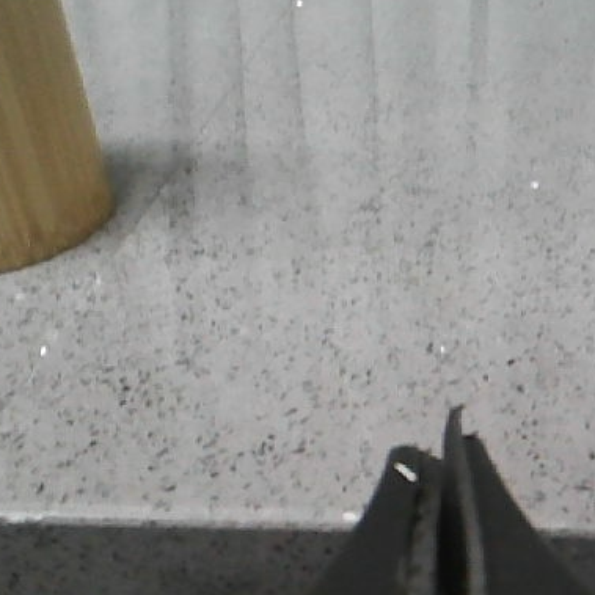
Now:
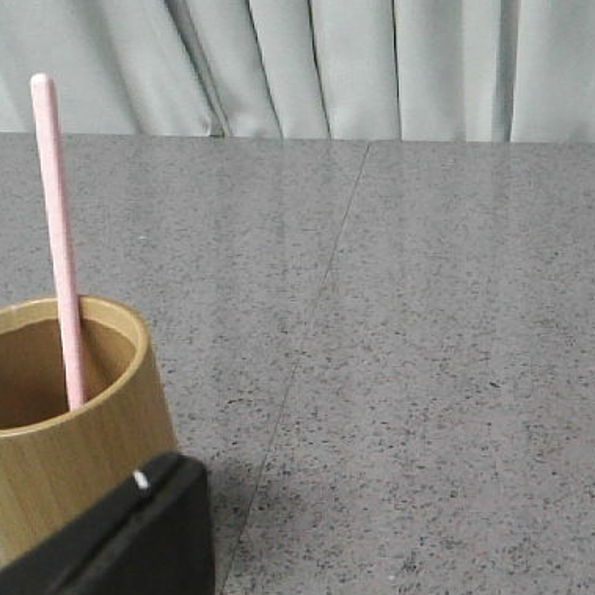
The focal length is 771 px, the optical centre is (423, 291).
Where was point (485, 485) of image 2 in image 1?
[461, 151]
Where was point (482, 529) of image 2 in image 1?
[457, 180]
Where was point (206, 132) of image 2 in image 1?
out of view
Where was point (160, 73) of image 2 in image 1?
out of view
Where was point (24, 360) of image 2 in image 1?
out of view
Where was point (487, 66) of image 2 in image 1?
out of view
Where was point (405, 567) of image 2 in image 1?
[362, 207]
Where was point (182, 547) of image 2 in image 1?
on the gripper
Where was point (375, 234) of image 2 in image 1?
out of view
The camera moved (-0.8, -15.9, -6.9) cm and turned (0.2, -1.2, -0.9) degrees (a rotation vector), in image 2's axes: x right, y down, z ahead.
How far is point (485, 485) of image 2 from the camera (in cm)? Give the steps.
In image 1: (461, 151)
Lens distortion: small
Without the rotation = (461, 151) rotated by (-0.2, 1.2, 0.9) degrees = (479, 154)
Shift in y = 154 - 485 = -331 px
Pixels from centre = 154 - 291 = -137 px
Depth = (focal length * move down - pixels from centre * move ahead) / shift = (771 * (-15.9) - (-137) * (-6.9)) / (-331) = (-12258.9 - 945.3) / (-331) = -13204.2 / (-331) = 39.9 cm
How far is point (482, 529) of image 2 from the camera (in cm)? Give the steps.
In image 1: (457, 180)
Lens distortion: small
Without the rotation = (457, 180) rotated by (-0.2, 1.2, 0.9) degrees = (475, 183)
Shift in y = 183 - 529 = -346 px
Pixels from centre = 183 - 291 = -108 px
Depth = (focal length * move down - pixels from centre * move ahead) / shift = (771 * (-15.9) - (-108) * (-6.9)) / (-346) = (-12258.9 - 745.2) / (-346) = -13004.1 / (-346) = 37.6 cm
